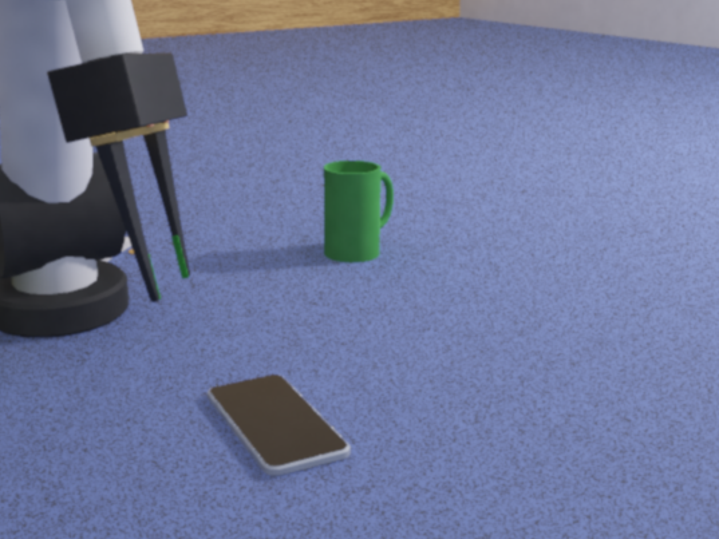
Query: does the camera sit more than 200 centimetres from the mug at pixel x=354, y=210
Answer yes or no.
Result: no
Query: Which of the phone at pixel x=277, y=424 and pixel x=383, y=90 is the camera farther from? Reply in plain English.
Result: I think pixel x=383, y=90.
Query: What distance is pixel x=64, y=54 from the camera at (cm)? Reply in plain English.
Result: I'd estimate 81.9 centimetres.
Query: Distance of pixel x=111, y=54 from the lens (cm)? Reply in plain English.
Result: Maybe 65.4 centimetres.
